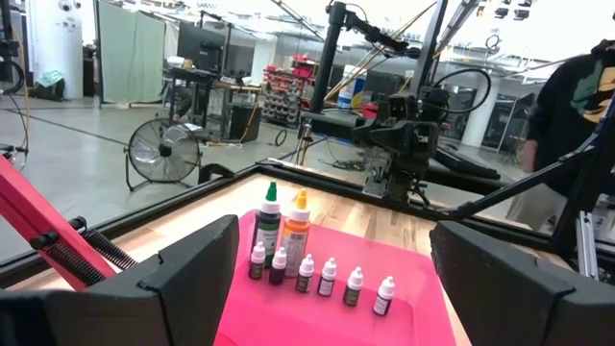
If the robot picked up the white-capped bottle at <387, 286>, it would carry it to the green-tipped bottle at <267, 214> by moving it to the left in the frame.
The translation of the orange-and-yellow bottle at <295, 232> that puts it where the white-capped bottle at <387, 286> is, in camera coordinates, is 12.0 centimetres right, 6.9 centimetres down and 1.4 centimetres back.
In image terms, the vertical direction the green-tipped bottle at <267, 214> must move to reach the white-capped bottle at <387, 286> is down.
